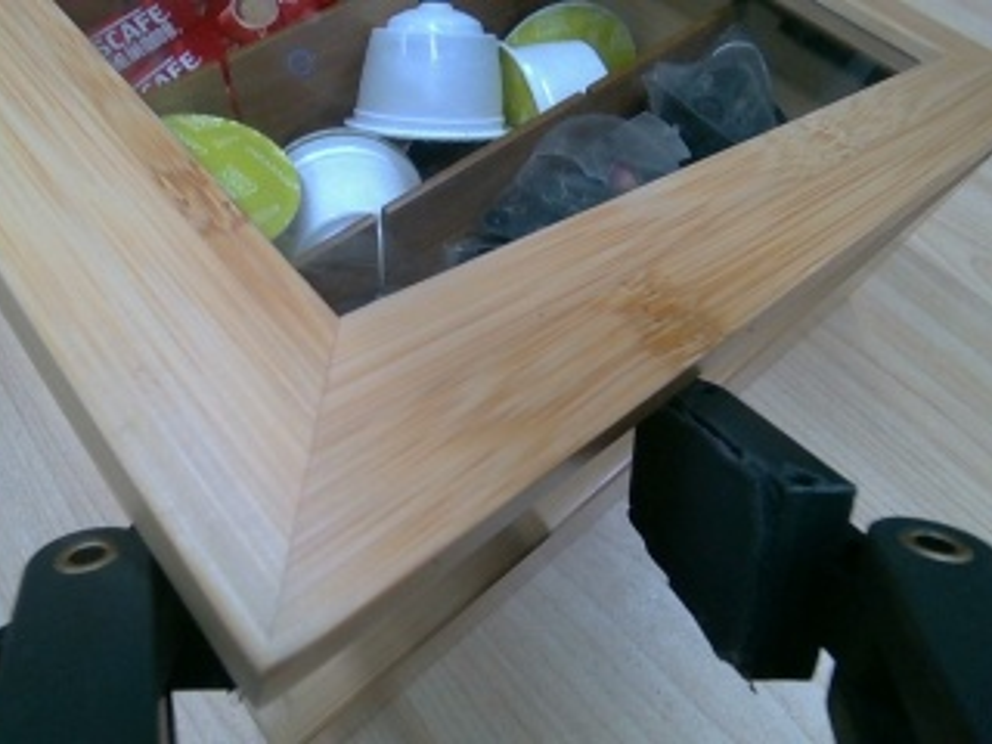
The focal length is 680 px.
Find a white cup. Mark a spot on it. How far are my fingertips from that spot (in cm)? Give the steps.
Where the fingertips would meet: at (464, 411), depth: about 11.2 cm
White cup: at (429, 88), depth: about 19.0 cm
Ahead = object depth - fingertip depth = 19.0 - 11.2 = 7.8 cm
Right of the fingertips: about -0.4 cm
Down from the fingertips: about -8.7 cm
Total distance = sqrt(ahead^2 + right^2 + down^2) = sqrt(7.8^2 + (-0.4)^2 + (-8.7)^2) = 11.7 cm
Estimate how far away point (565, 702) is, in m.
0.176
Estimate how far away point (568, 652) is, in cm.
18.2
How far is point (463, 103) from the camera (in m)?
0.192
